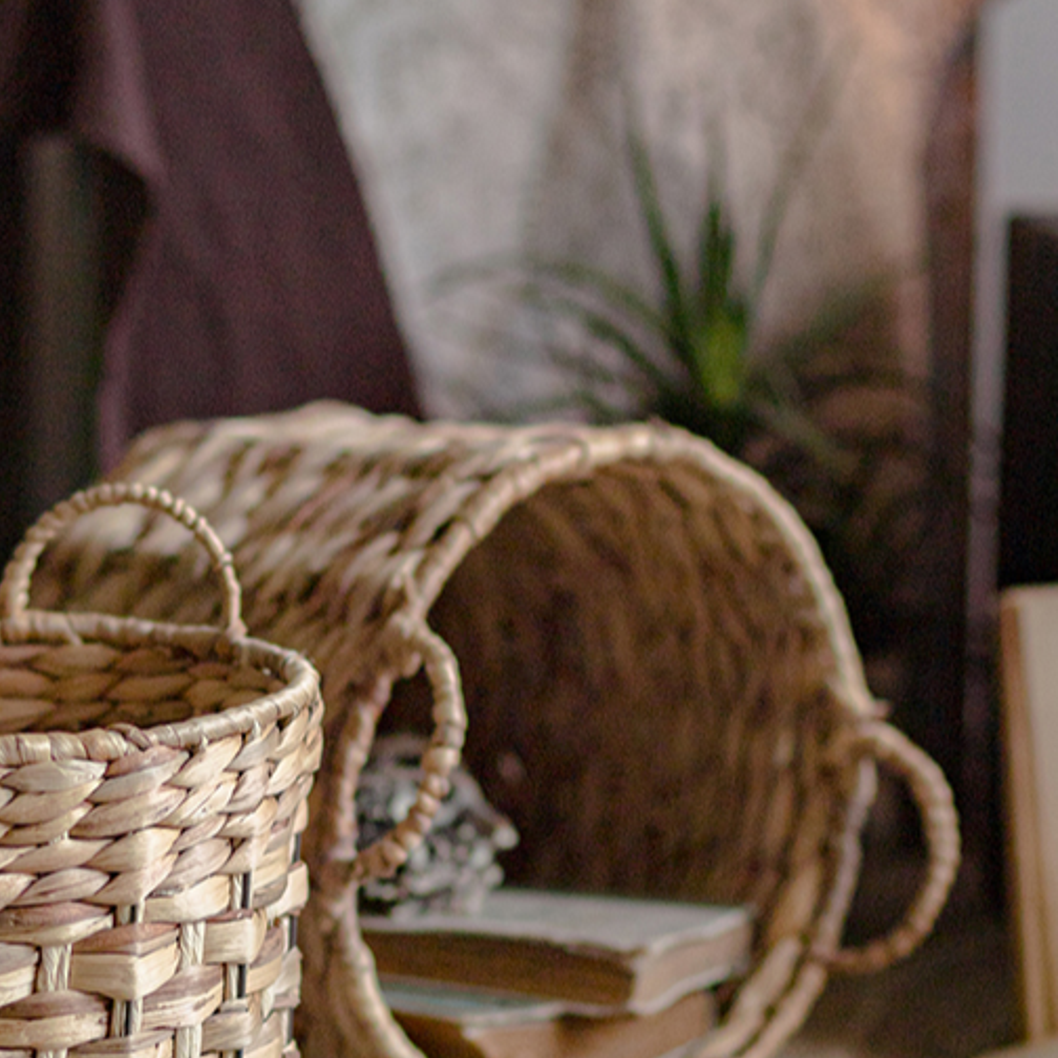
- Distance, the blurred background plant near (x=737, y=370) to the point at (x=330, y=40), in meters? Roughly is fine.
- Roughly 0.34 m
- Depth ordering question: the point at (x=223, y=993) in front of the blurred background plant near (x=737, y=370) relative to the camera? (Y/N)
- Y
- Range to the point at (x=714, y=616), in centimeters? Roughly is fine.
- Roughly 141 cm
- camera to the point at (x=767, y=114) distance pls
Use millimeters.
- Roughly 1718 mm
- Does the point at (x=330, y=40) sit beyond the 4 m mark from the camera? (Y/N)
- N
